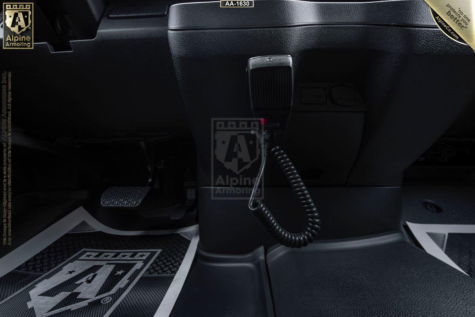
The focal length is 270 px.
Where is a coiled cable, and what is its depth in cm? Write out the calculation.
Location: (299, 193)
Edge pixels: (265, 131), (299, 247)
Apparent size = sqrt((299 - 265)^2 + (247 - 131)^2) = 121 px
Actual size: about 17.8 cm
Depth = focal length * actual size / apparent size = 270 * 17.8 / 121 = 39.7 cm
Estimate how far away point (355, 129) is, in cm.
45.5
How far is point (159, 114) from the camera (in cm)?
63.0
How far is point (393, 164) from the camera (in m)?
0.488
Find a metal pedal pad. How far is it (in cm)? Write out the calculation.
Location: (124, 196)
Edge pixels: (101, 199), (149, 191)
Apparent size = sqrt((149 - 101)^2 + (199 - 191)^2) = 49 px
Actual size: about 12.5 cm
Depth = focal length * actual size / apparent size = 270 * 12.5 / 49 = 68.9 cm
